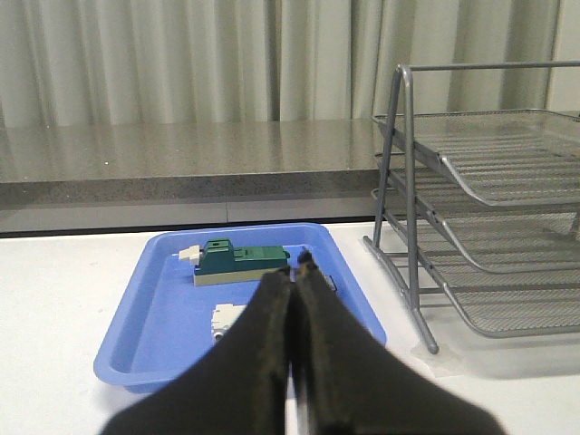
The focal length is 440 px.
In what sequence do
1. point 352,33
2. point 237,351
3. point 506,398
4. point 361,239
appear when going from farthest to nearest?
point 352,33, point 361,239, point 506,398, point 237,351

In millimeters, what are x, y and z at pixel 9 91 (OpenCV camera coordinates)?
(-778, -294, 1240)

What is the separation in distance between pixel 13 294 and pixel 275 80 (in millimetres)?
915

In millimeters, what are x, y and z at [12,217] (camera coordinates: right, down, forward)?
(-464, 34, 747)

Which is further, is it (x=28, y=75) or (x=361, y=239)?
(x=28, y=75)

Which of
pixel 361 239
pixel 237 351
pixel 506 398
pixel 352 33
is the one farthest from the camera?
pixel 352 33

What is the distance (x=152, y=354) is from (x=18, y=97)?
1.117 meters

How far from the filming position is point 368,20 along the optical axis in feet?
4.009

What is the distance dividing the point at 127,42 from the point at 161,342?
1.013 meters

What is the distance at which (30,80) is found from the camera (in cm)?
126.8

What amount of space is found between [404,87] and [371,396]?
1.476ft

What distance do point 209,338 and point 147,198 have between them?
35.0 centimetres

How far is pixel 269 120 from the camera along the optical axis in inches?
51.49

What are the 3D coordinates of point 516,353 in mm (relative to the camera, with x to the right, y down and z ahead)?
(221, 154, 441)

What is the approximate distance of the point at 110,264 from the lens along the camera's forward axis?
2.124 feet

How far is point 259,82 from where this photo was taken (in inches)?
49.92

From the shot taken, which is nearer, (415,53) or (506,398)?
(506,398)

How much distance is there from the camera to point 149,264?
0.580 meters

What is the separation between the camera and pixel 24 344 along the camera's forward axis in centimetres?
47.2

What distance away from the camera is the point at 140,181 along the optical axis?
73.4 centimetres

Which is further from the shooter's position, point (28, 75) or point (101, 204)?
point (28, 75)

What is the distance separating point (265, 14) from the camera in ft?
3.945

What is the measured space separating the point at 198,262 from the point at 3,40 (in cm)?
103.9
